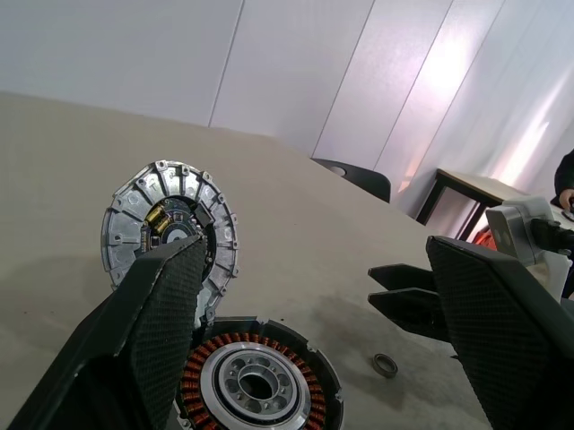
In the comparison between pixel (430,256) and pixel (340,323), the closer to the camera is pixel (430,256).
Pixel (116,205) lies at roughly 16.3 centimetres from the camera.
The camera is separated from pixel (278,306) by 28.6 centimetres.
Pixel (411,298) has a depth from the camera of 22.3 centimetres.
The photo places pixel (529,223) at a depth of 23.1 centimetres.
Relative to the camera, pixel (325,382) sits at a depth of 19.9 centimetres.
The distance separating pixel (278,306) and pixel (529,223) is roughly 19.0 centimetres.
